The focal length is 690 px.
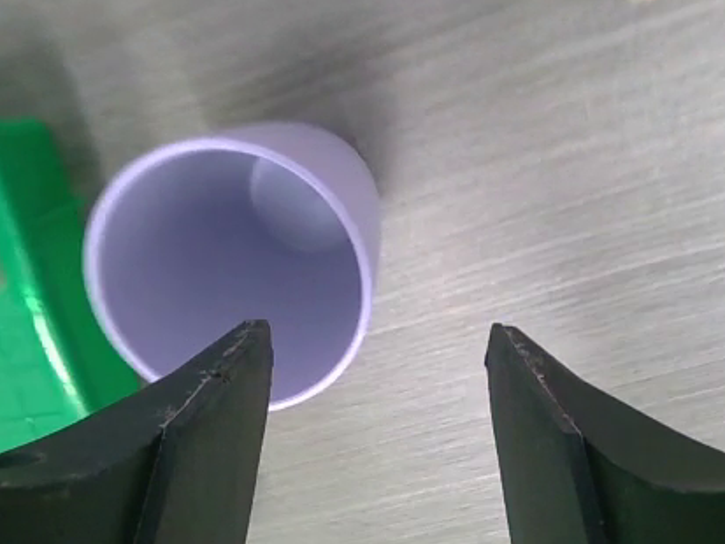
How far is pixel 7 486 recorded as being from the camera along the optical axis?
50 millimetres

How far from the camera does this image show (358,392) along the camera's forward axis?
313mm

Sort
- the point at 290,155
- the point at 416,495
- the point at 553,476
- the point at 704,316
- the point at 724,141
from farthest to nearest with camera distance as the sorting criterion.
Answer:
the point at 416,495
the point at 704,316
the point at 724,141
the point at 290,155
the point at 553,476

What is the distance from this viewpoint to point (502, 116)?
0.862 ft

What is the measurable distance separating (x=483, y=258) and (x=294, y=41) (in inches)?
4.52

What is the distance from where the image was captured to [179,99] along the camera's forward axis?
27.7cm

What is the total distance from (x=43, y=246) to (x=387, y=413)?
15.9cm

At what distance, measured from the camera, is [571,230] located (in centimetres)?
27.5

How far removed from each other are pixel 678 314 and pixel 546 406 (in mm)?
215

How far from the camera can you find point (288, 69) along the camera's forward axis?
0.267m

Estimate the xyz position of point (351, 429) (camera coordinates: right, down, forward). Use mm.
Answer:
(-5, 72, 320)

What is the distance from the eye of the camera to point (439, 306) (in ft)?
0.962

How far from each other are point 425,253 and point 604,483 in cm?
21.9

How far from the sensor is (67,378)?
254 millimetres

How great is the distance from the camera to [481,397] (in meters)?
0.306

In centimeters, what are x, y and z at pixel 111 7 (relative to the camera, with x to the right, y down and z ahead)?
(-9.8, -10.3, 26.7)

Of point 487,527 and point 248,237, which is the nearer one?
point 248,237

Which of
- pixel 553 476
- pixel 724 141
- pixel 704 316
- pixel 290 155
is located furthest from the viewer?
pixel 704 316

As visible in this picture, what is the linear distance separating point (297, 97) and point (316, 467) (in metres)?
0.173

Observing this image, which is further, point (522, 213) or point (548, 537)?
point (522, 213)

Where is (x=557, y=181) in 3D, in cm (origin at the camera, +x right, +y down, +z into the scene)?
(7.7, -3.6, 26.9)

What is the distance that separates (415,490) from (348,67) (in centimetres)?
19.6

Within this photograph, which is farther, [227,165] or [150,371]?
[227,165]
